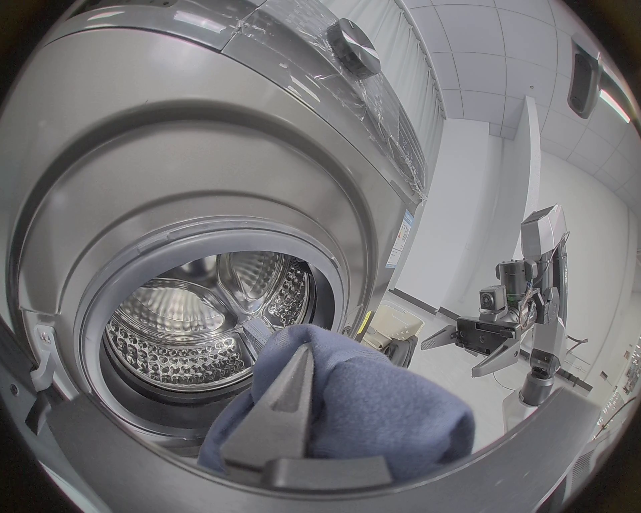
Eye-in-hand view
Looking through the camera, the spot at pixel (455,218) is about 1934 millimetres away.
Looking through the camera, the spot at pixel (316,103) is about 100 millimetres away.
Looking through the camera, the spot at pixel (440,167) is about 2006 millimetres away.
